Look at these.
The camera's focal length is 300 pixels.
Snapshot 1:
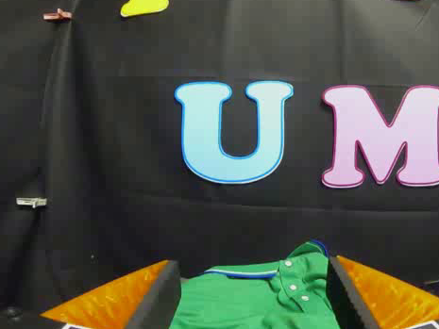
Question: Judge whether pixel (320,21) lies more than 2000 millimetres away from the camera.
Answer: no

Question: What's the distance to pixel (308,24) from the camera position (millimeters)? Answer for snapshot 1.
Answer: 777 millimetres

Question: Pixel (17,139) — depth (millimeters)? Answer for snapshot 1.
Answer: 823 millimetres

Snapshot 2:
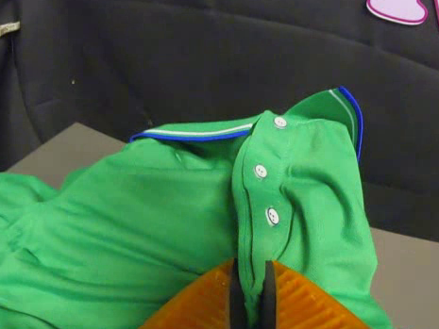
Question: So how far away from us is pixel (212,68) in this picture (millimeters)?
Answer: 677 millimetres

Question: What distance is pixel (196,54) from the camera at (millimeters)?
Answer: 665 millimetres

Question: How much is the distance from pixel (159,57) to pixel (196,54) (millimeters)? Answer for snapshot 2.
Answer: 105 millimetres

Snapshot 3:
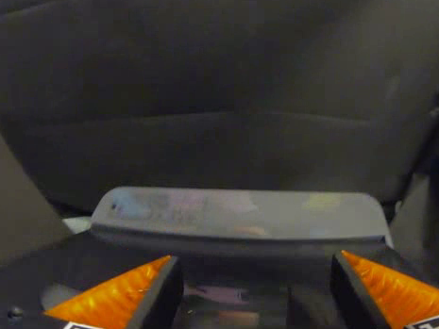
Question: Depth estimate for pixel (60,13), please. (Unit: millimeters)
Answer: 582 millimetres

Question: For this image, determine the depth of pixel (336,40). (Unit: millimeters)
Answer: 609 millimetres

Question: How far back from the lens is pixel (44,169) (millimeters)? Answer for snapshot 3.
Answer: 989 millimetres

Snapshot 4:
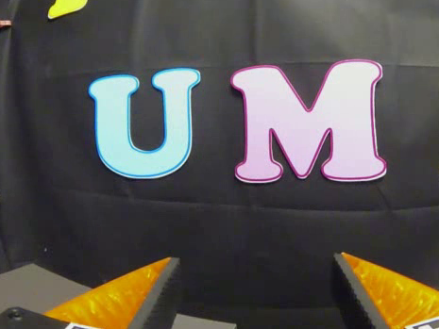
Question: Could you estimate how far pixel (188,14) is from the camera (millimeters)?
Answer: 734 millimetres

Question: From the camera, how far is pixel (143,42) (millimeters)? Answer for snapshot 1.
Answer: 882 millimetres

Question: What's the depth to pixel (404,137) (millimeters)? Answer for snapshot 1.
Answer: 738 millimetres

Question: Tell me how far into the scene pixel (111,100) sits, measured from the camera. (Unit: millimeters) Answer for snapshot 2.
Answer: 855 millimetres

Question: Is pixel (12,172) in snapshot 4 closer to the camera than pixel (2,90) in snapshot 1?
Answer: no

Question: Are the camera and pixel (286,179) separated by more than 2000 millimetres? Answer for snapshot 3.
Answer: no

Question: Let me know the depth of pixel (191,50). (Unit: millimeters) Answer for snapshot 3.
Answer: 659 millimetres

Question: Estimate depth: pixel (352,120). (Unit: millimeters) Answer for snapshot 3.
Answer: 772 millimetres

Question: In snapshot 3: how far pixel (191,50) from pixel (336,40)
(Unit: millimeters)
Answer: 341 millimetres

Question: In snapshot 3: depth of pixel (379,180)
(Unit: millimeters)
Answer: 945 millimetres

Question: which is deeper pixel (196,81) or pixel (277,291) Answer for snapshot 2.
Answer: pixel (196,81)

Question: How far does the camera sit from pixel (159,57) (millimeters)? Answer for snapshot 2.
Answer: 700 millimetres

